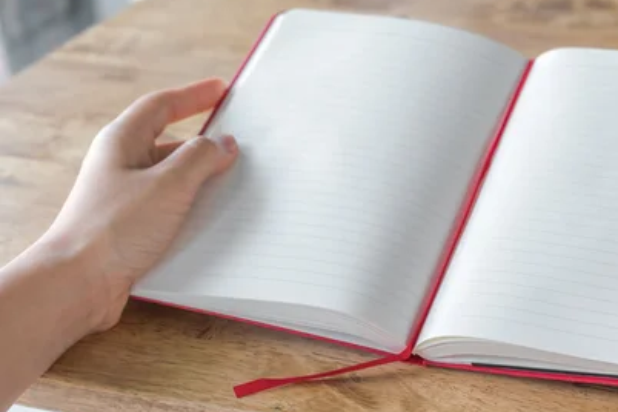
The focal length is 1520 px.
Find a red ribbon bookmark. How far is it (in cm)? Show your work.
Location: (289, 380)
Edge pixels: (234, 391), (406, 357)
Size in pixels = sqrt((406 - 234)^2 + (391 - 357)^2) = 175 px
Actual size ≈ 8.0 cm
Distance from the camera = focal length * actual size / size in pixels = 1520 * 8.0 / 175 = 69.5 cm
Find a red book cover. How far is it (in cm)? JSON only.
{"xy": [435, 286], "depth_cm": 73.0}
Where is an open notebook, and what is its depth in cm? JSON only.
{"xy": [485, 199], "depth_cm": 76.7}
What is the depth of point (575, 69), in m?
0.834
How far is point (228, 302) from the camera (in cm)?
71.8
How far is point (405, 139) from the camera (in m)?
0.792
